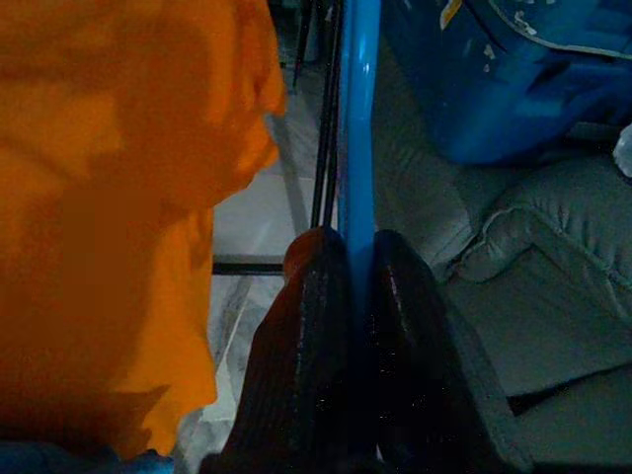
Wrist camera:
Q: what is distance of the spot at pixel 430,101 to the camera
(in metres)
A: about 0.558 metres
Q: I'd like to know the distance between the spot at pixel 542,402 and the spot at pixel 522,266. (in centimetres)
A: about 17.4 centimetres
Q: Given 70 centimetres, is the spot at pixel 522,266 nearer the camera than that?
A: yes
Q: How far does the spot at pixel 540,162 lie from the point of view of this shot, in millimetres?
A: about 537 millimetres
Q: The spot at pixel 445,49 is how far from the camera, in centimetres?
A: about 50.5 centimetres
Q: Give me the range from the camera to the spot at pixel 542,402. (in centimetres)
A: about 50.1 centimetres
